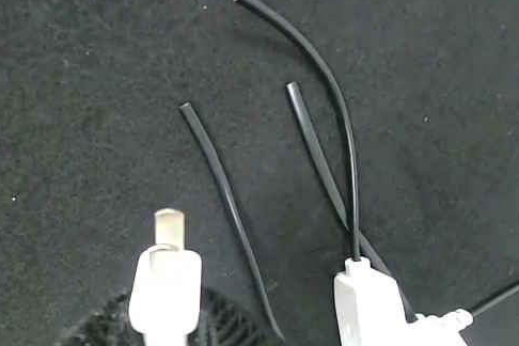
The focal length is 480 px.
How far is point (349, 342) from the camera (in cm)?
21.8
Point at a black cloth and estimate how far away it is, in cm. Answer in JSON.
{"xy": [29, 139], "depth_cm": 18.3}
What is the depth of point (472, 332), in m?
0.252
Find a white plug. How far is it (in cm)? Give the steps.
Location: (167, 288)
Endpoints: (132, 295), (198, 310)
Apparent span = sqrt((198 - 132)^2 + (310 - 295)^2) = 68 px
Physical span ≈ 1.7 cm
Depth = focal length * physical span / apparent span = 480 * 1.7 / 68 = 12.0 cm
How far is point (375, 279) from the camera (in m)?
0.208
